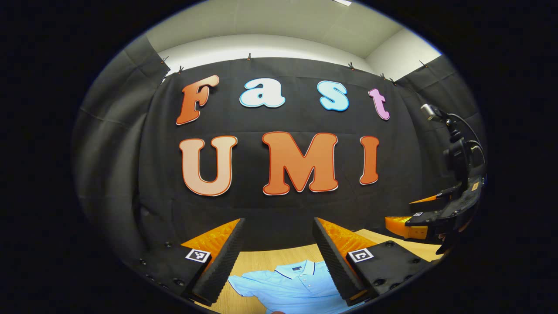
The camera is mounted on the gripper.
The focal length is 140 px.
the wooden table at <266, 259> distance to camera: 50 centimeters.
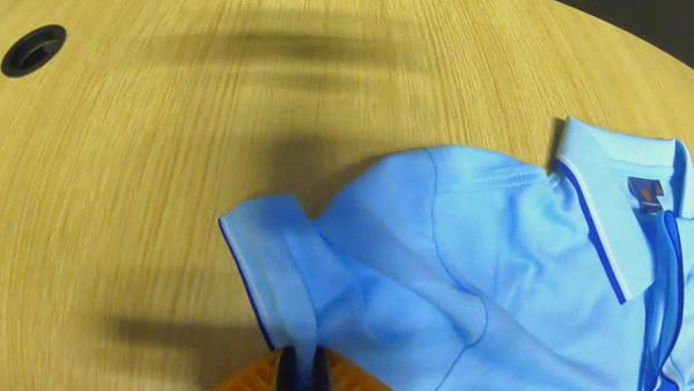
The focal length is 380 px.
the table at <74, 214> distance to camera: 14 centimeters.
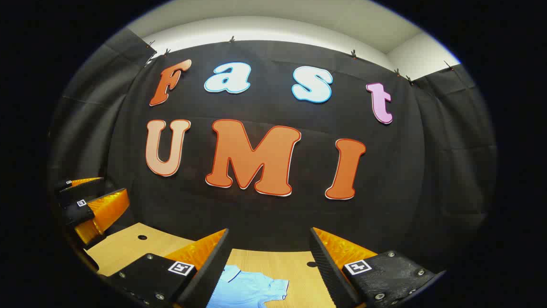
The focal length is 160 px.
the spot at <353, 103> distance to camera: 61 centimeters.
